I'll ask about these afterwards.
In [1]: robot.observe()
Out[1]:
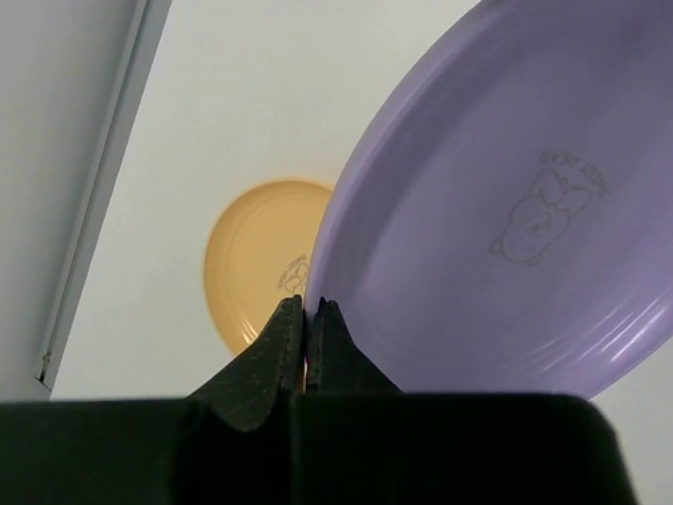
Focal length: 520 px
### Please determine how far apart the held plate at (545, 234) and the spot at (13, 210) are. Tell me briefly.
Close to 55.8 cm.

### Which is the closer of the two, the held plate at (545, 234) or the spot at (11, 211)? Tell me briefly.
The held plate at (545, 234) is nearer.

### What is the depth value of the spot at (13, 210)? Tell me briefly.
Maybe 55.0 cm.

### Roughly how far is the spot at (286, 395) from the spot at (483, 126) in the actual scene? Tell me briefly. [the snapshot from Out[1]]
~9.7 cm

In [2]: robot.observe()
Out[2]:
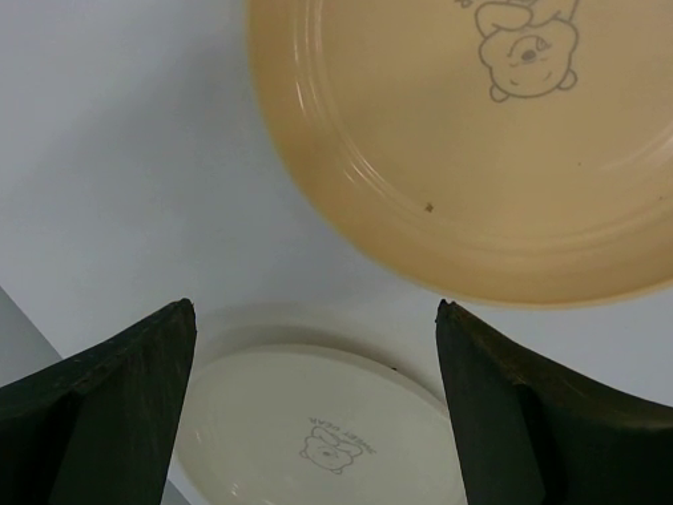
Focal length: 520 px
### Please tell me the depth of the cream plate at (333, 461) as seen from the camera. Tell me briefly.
33.5 cm from the camera.

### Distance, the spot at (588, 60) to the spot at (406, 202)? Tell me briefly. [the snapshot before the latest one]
~6.2 cm

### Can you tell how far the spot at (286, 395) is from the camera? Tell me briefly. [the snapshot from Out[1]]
Somewhere near 8.1 cm.

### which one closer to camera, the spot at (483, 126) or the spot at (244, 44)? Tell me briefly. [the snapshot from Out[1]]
It looks like the spot at (483, 126) is nearer.

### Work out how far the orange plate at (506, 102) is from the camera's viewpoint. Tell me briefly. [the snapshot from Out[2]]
The orange plate at (506, 102) sits about 19.5 cm away.

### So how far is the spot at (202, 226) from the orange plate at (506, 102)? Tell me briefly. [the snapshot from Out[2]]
15.5 cm or so.

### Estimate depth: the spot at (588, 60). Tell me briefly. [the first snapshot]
The depth is 13.9 cm.

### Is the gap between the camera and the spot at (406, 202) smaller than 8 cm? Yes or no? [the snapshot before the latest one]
No

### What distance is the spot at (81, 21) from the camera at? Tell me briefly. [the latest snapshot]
About 22.3 cm from the camera.

